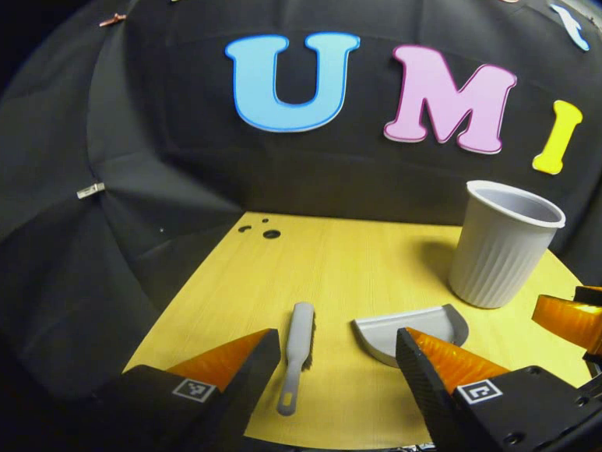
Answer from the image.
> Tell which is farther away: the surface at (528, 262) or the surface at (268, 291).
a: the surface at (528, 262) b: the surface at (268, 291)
b: the surface at (268, 291)
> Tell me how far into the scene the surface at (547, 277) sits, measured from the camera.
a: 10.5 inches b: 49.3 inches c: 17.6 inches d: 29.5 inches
c: 17.6 inches
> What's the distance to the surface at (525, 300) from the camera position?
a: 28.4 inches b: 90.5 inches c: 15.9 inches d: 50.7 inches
c: 15.9 inches
